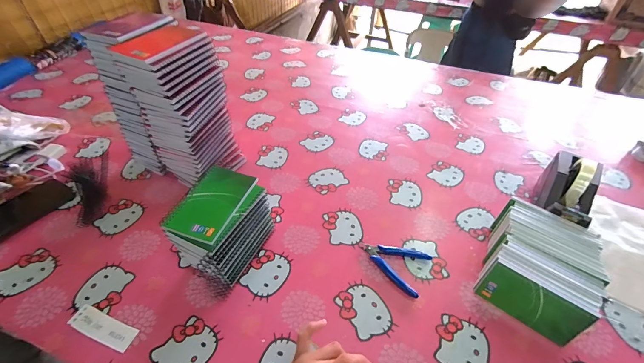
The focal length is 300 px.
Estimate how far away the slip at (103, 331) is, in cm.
43.8
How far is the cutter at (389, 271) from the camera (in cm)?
52.3
